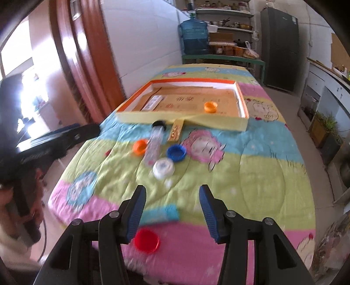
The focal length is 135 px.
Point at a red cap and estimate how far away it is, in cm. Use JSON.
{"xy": [147, 240], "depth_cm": 13.5}
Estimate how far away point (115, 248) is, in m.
0.049
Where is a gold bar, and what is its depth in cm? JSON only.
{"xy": [176, 132], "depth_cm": 24.1}
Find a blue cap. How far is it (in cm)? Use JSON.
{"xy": [176, 152], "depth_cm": 22.5}
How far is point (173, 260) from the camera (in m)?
0.119
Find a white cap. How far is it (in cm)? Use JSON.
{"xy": [163, 167], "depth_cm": 19.6}
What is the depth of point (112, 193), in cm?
19.1
